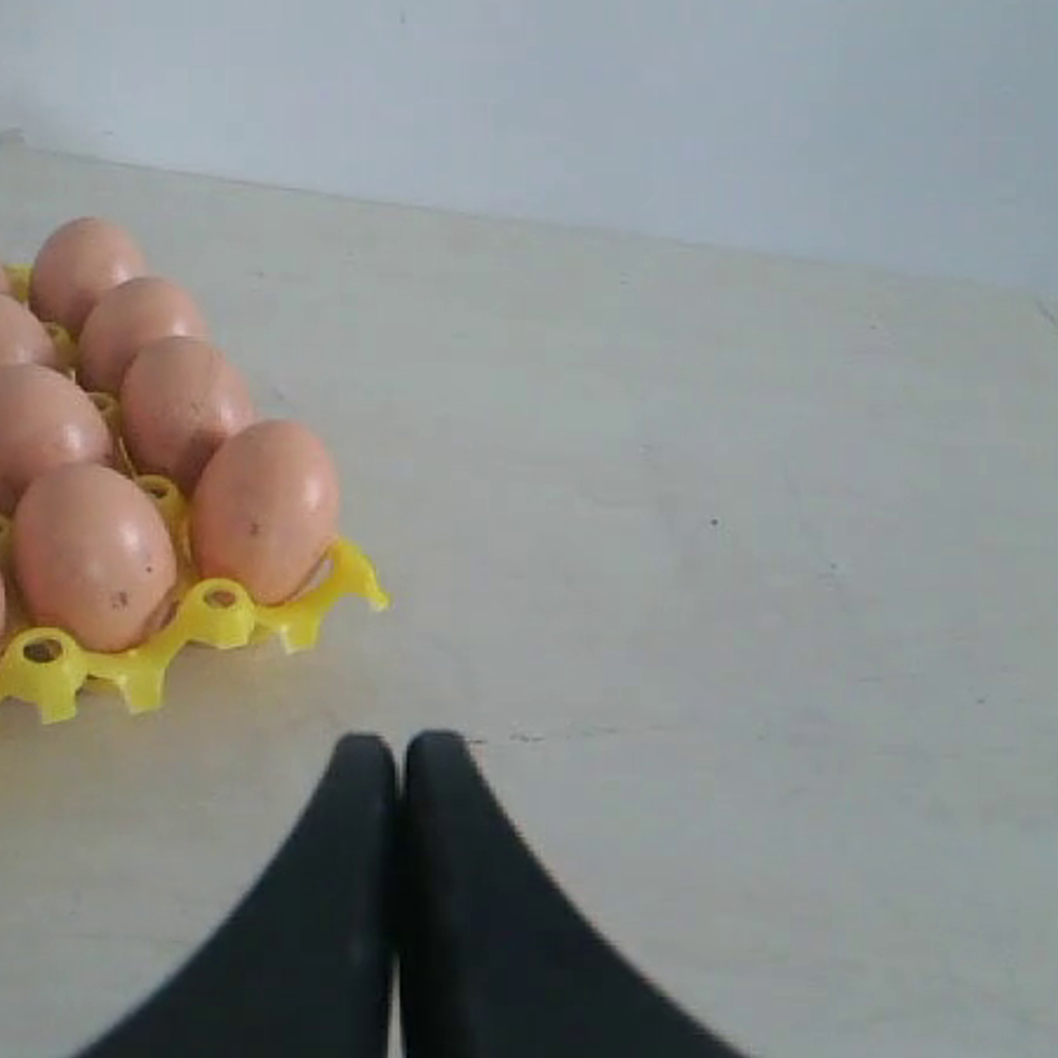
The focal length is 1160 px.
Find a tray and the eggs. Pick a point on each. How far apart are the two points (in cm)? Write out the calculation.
Tray: pixel (229, 619), depth ~ 30.4 cm
Eggs: pixel (97, 548), depth ~ 29.1 cm
Offset across the image ~ 3.6 cm
Depth offset = 30.4 - 29.1 = 1.3 cm
Distance = sqrt(offset across the image**2 + depth offset**2) = sqrt(3.6**2 + 1.3**2) = 3.8 cm
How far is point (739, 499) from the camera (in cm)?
46.9
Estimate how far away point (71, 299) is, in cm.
41.3
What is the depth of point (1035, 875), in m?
0.335
